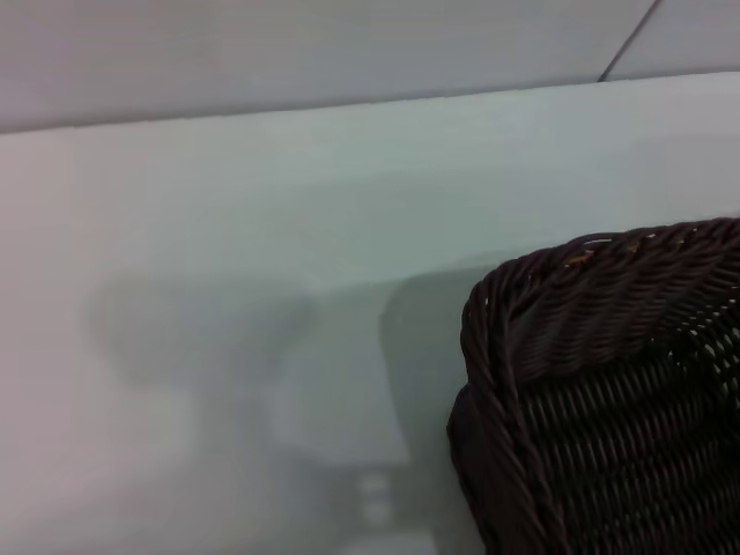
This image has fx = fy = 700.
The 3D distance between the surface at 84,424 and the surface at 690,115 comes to 0.47 m.
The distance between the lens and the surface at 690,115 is 0.53 m.
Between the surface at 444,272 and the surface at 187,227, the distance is 0.16 m.
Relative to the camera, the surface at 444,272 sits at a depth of 0.44 m.
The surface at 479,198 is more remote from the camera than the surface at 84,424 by 0.09 m.
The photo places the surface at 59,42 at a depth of 0.39 m.
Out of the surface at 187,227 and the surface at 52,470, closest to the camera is the surface at 52,470.
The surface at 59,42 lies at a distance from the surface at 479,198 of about 0.27 m.
